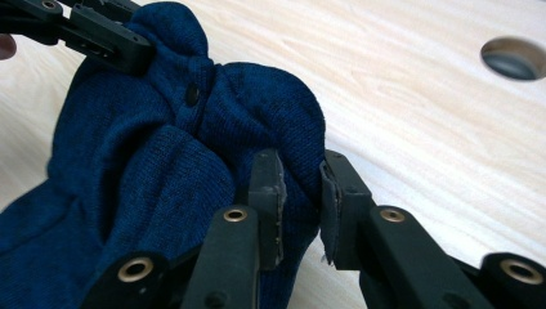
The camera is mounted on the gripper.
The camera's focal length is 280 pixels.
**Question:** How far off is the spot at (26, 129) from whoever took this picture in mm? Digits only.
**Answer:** 245

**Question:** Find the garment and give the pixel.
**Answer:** (193, 148)

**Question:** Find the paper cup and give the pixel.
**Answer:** Not visible.

